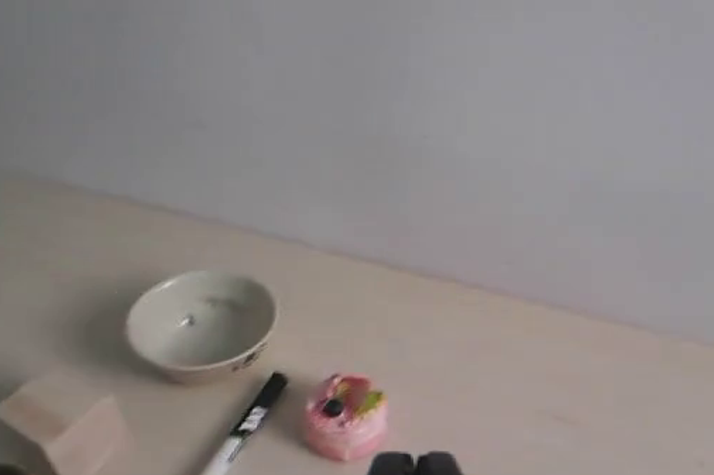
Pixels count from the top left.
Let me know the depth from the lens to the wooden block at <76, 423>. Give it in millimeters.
Approximately 511 mm
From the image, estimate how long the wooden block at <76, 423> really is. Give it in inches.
Approximately 3.2 in
